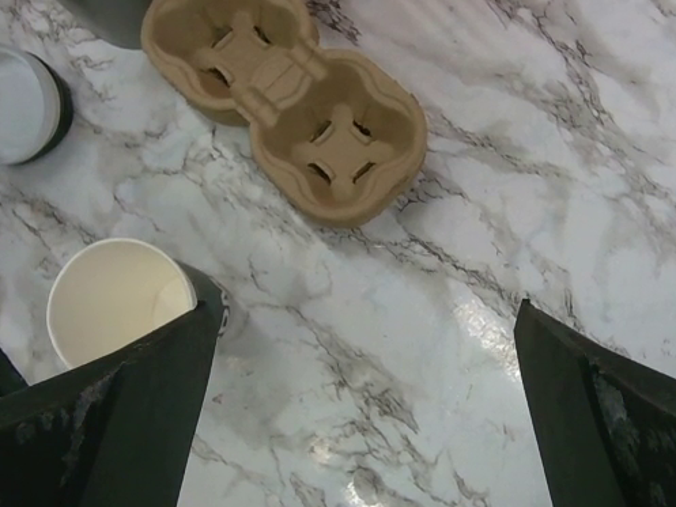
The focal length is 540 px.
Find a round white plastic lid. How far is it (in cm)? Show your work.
Position in the image: (2, 93)
Endpoints: (3, 45), (3, 163)
Apparent span = 163 - 45 = 118 px
Physical span ≈ 9.0 cm
Depth = focal length · physical span / apparent span = 540 · 9.0 / 118 = 41.2 cm
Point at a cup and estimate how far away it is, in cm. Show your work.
Position in the image: (123, 287)
Endpoints: (47, 312), (210, 277)
Apparent span = √((210 - 47)² + (312 - 277)²) = 167 px
Physical span ≈ 11.1 cm
Depth = focal length · physical span / apparent span = 540 · 11.1 / 167 = 35.9 cm
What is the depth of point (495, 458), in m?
0.394
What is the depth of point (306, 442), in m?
0.402
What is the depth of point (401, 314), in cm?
40.8
